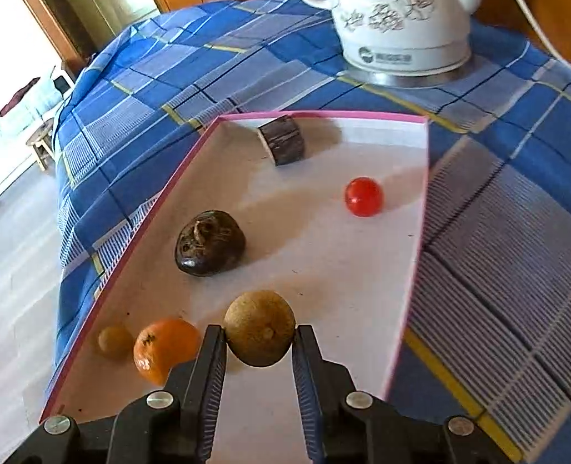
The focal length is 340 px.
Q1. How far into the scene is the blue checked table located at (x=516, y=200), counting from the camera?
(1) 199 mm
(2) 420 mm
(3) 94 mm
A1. (1) 199 mm

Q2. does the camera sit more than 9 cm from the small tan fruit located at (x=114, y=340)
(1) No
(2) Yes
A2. (2) Yes

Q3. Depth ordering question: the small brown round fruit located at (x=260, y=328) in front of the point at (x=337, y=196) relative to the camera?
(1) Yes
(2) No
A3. (1) Yes

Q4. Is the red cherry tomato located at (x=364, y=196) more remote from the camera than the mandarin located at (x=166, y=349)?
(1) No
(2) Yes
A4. (2) Yes

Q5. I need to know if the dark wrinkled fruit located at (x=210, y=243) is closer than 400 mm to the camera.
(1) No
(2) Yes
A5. (2) Yes

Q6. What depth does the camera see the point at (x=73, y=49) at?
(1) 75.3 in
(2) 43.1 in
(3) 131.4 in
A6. (1) 75.3 in

